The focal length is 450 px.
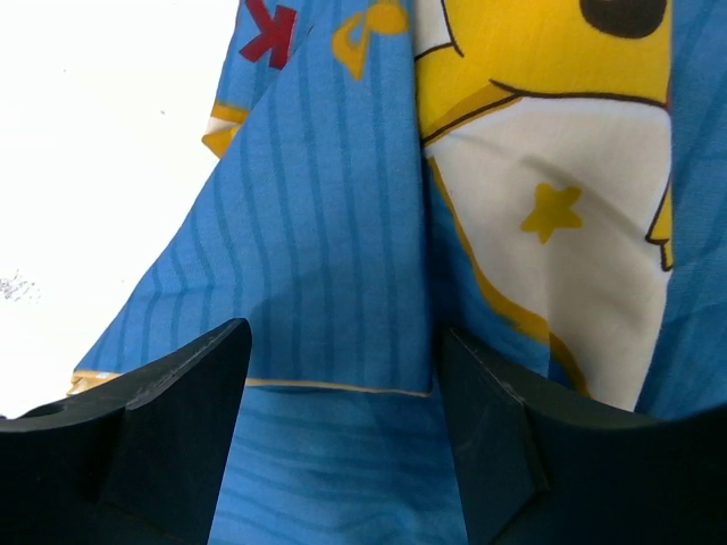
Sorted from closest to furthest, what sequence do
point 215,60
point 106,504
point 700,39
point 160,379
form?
point 106,504
point 160,379
point 700,39
point 215,60

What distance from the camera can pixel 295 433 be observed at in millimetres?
160

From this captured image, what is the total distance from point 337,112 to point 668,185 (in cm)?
8.5

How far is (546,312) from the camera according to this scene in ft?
0.363

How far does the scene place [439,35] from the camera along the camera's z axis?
11.1 centimetres

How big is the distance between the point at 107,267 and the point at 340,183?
0.374 feet

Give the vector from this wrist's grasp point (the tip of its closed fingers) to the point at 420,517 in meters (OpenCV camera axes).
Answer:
(0.027, 0.065, 0.002)

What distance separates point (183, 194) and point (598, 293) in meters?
0.145

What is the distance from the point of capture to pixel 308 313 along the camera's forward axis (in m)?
0.143

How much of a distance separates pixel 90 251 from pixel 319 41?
12.8 cm

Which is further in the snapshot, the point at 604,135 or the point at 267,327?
the point at 267,327

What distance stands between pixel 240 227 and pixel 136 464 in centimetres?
8.5

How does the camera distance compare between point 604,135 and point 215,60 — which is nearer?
point 604,135

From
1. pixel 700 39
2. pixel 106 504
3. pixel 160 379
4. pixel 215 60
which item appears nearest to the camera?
pixel 106 504

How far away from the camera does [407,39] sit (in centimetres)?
11.5

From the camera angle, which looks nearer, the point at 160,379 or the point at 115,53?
the point at 160,379

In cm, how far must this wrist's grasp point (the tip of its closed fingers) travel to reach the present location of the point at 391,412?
3.3

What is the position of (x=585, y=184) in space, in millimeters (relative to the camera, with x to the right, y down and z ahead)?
(51, -22, 100)

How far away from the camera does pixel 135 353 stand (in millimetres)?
166

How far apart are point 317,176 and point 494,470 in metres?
0.091

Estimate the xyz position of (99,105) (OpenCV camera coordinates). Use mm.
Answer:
(-100, -67, 169)

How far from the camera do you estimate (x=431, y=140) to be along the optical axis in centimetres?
11.6

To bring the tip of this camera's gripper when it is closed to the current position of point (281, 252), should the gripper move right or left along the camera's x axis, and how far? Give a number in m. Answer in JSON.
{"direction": "left", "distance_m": 0.019}

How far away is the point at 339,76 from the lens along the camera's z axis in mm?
124

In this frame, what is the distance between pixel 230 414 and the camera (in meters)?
0.127

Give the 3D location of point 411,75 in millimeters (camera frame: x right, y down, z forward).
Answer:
(14, -54, 116)

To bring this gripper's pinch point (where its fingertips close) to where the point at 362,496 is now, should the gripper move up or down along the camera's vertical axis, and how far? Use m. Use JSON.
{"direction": "down", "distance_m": 0.059}
